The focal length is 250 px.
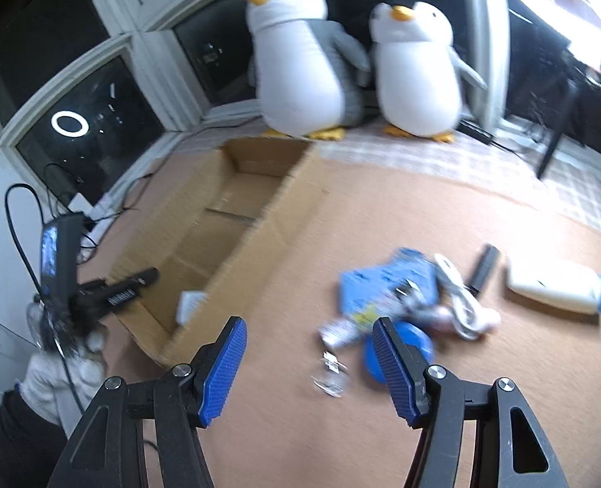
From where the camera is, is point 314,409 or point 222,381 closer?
point 222,381

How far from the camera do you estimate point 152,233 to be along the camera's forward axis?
28.2 cm

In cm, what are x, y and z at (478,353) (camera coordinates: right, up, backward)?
(14.1, -8.5, -14.8)

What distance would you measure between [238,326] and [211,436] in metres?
0.159

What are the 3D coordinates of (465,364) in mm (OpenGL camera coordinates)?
(127, -92, -147)

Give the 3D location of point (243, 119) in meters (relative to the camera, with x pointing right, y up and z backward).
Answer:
(-0.136, 0.296, -0.533)

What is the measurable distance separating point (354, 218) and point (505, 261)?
0.165 metres

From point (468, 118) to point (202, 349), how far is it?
46.2 cm

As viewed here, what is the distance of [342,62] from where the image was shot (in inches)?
11.56

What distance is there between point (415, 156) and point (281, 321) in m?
0.265

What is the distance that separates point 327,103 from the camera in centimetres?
32.5

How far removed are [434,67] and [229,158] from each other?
0.315 m

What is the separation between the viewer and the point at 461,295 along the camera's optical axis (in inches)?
6.23

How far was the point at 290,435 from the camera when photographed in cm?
15.5

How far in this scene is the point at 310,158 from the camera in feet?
0.795

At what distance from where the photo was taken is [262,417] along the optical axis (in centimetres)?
16.9

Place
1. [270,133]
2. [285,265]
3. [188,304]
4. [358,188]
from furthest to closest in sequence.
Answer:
[270,133] → [358,188] → [285,265] → [188,304]

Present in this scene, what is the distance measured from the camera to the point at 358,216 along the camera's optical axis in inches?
10.34

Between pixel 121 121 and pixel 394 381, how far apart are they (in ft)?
2.512

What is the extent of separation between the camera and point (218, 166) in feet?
1.124

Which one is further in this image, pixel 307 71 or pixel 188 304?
pixel 307 71

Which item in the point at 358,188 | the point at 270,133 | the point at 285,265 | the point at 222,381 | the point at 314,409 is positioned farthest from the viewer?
the point at 270,133

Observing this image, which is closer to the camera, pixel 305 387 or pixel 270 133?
pixel 305 387
